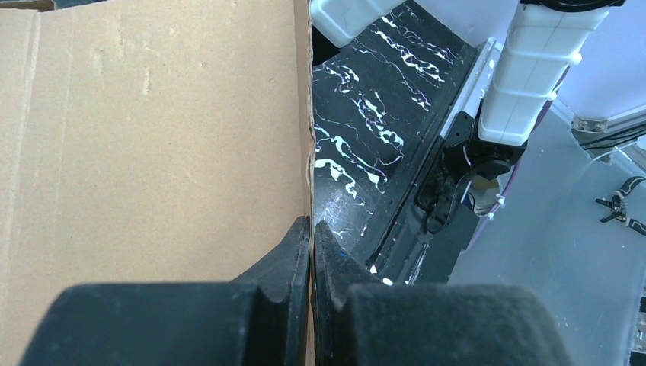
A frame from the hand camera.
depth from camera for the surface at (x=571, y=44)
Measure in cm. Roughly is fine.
27
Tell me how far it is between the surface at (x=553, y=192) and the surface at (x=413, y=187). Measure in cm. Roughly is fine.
30
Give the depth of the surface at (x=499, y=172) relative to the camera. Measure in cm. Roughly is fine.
44
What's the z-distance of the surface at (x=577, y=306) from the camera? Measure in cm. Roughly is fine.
57
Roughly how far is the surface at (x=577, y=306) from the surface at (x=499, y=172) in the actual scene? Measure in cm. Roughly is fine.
33
